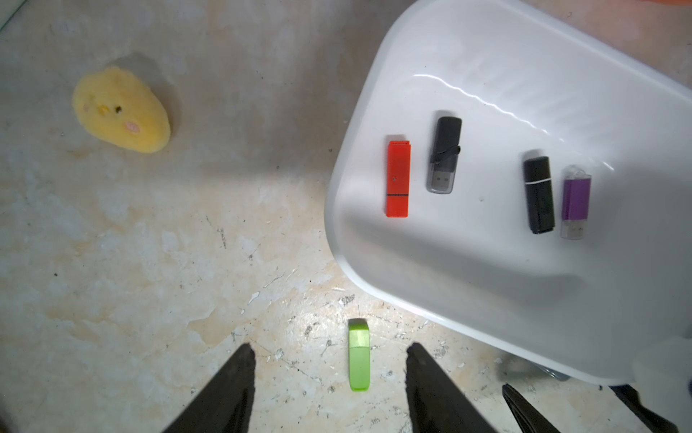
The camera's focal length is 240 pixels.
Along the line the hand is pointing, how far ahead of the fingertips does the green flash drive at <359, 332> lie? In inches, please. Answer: The along-axis distance from the fingertips to the green flash drive at <359, 332> works out to 3.3 in.
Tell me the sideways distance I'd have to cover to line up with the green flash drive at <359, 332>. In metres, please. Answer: The lateral move that lines the hand up with the green flash drive at <359, 332> is 0.017 m to the right.
